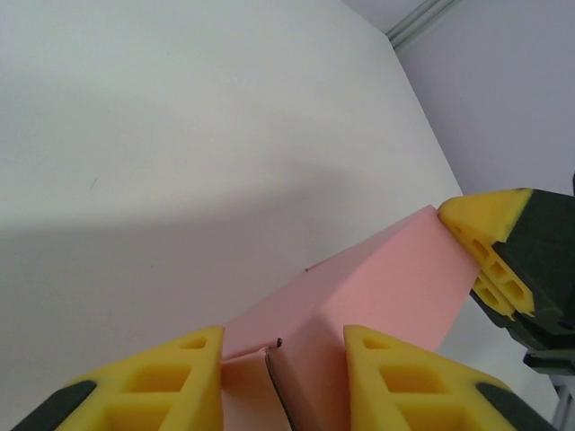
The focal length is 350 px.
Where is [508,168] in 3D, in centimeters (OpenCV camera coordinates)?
(40.2, -8.5, 62.7)

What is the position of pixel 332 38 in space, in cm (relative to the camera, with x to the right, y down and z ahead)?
(5.9, -21.6, 42.6)

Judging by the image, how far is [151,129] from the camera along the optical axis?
195 mm

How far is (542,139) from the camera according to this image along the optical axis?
590mm

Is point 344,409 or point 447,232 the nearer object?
point 344,409

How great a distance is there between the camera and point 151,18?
0.750ft

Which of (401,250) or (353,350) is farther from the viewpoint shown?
(401,250)

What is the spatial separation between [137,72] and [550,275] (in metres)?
0.23

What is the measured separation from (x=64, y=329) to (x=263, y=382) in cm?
9.2

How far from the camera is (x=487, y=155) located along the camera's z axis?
651 mm

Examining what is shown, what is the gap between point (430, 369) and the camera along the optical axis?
7.0 cm

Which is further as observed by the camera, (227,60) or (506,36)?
(506,36)

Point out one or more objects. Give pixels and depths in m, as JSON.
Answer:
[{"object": "box", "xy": [395, 278], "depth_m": 0.130}]

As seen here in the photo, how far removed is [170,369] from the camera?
70 mm

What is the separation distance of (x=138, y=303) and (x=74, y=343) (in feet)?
0.09

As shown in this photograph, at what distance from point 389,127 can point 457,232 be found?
0.29 metres

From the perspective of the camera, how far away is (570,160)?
1.847 feet

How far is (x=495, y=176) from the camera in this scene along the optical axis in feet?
2.11
